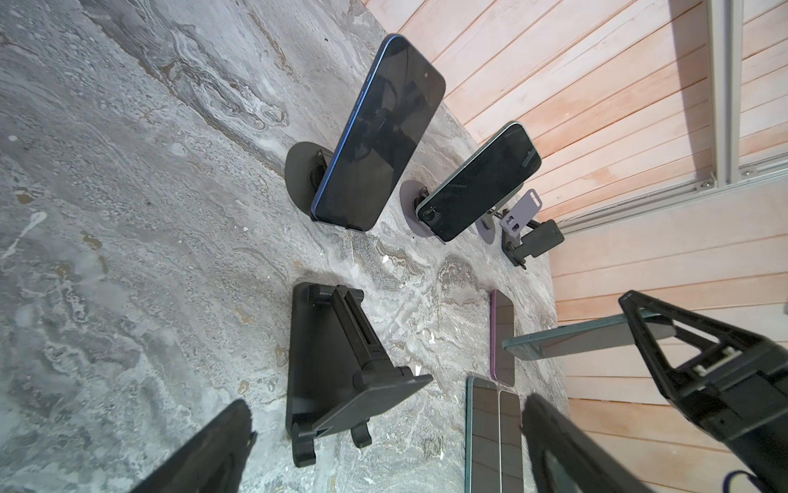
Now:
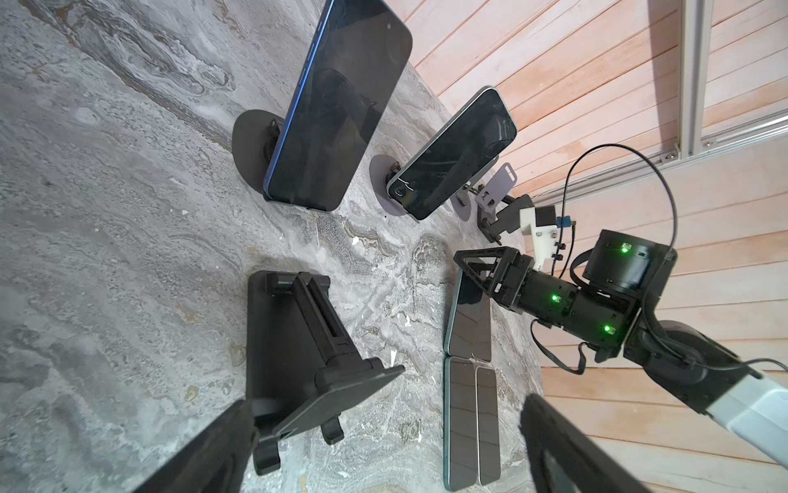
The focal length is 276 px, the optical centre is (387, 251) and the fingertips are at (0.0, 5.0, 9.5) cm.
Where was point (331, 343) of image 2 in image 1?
[366, 349]
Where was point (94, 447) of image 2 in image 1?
[168, 424]
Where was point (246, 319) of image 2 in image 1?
[290, 325]
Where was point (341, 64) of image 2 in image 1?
[384, 106]
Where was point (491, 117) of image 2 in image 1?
[517, 148]
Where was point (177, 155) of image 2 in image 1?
[242, 180]
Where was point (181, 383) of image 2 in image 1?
[235, 376]
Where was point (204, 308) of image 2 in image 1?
[256, 312]
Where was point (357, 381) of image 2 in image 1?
[392, 383]
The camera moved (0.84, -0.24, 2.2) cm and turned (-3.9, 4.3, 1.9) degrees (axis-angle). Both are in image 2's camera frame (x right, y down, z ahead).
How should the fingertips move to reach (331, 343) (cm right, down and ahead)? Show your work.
In image 1: (366, 349)
Lens distortion: small
With the camera's turn undone = (366, 349) rotated by (3.9, -4.3, -1.9) degrees = (349, 330)
Disparity in x = 349 - 331 = 18 px
Pixels from centre = 349 - 387 = -38 px
Depth = (focal length * move right - pixels from centre * move ahead) / disparity = (276 * 0.84 - (-38) * 2.2) / 18 = (231.84 - (-83.6)) / 18 = 315.44 / 18 = 17.5 cm
Right of the camera ≈ -3.5 cm
Down from the camera ≈ 5.4 cm
Offset = (right, down, depth) - fingertips = (-3.5, 5.4, 17.5) - (0.0, 5.0, 9.5) = (-3.5, 0.4, 8.0) cm
Between the fingers? no
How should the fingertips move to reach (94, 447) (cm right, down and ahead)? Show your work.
In image 1: (168, 424)
Lens distortion: small
With the camera's turn undone = (168, 424) rotated by (3.9, -4.3, -1.9) degrees = (148, 416)
Disparity in x = 148 - 94 = 54 px
Pixels from centre = 148 - 387 = -239 px
Depth = (focal length * move right - pixels from centre * move ahead) / disparity = (276 * 0.84 - (-239) * 2.2) / 54 = (231.84 - (-525.8)) / 54 = 757.64 / 54 = 14.0 cm
Right of the camera ≈ -14.9 cm
Down from the camera ≈ 9.3 cm
Offset = (right, down, depth) - fingertips = (-14.9, 9.3, 14.0) - (0.0, 5.0, 9.5) = (-14.9, 4.3, 4.5) cm
Between the fingers? no
